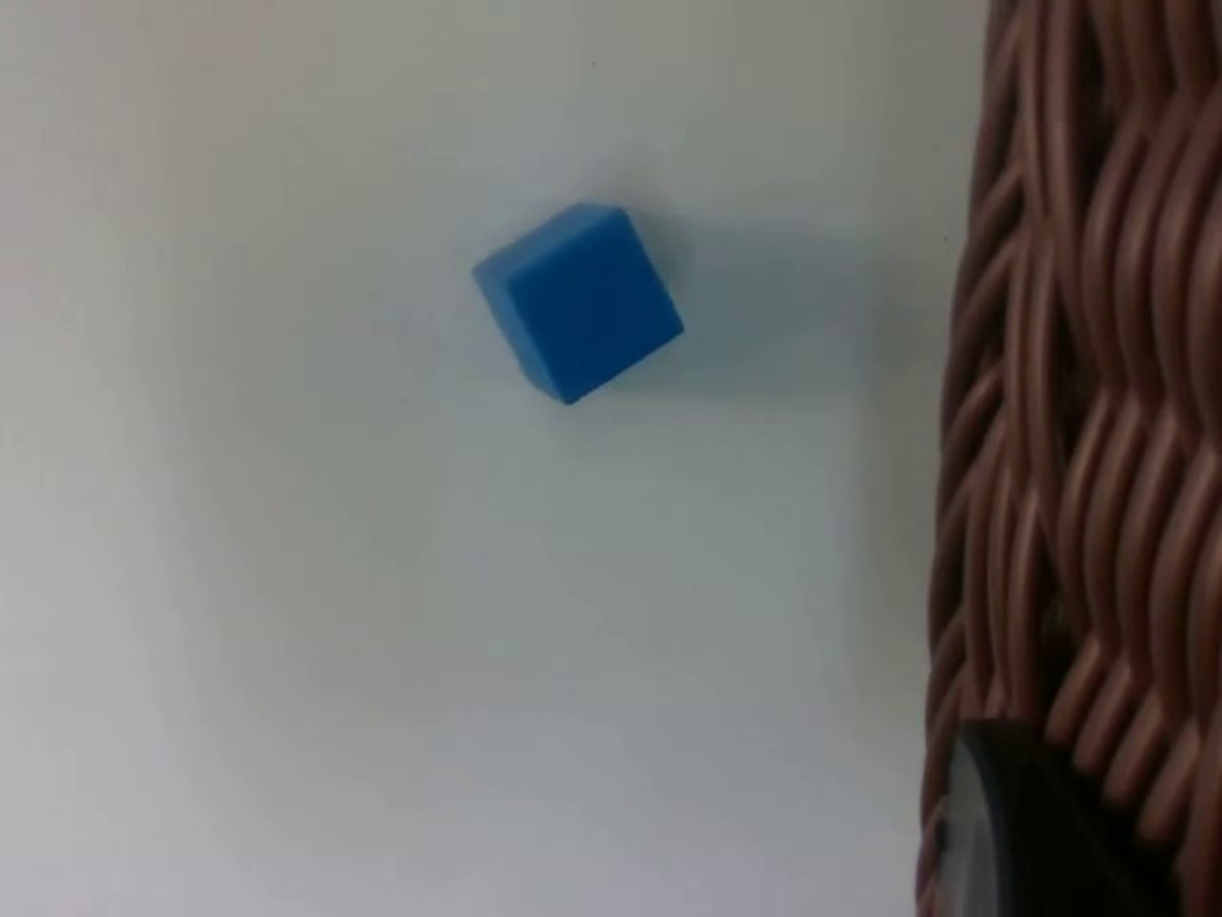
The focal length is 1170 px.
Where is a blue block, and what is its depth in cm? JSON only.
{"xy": [577, 304], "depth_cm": 23.7}
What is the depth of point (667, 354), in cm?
27.4
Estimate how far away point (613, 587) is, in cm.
28.2
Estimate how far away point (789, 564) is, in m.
0.296
